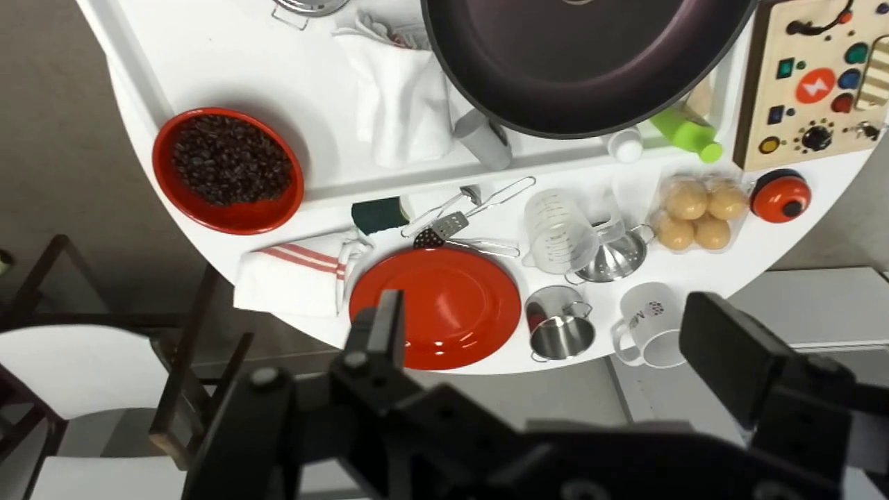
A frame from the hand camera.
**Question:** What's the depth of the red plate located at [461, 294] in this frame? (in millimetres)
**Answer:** 745 mm.

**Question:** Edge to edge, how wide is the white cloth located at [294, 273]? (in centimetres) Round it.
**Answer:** About 11 cm, judging by the image.

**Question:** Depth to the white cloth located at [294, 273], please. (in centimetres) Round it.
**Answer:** About 70 cm.

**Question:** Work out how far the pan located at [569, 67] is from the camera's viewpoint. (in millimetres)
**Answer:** I'd say 557 mm.

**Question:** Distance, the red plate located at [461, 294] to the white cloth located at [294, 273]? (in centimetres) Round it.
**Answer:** Straight line: 24 cm.

